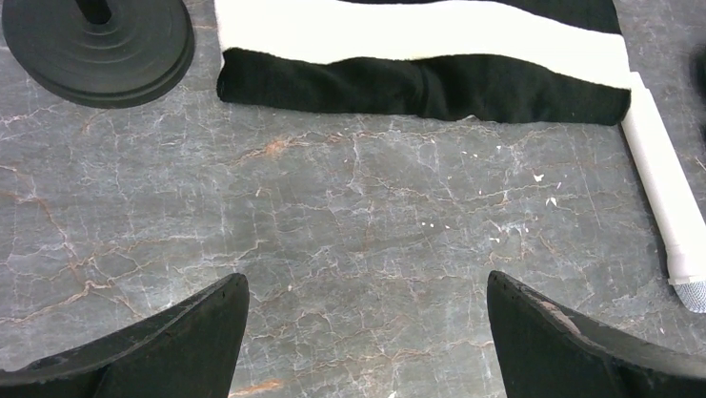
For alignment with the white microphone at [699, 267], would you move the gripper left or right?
right
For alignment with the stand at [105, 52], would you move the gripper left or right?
left
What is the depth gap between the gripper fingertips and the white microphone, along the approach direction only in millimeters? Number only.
118
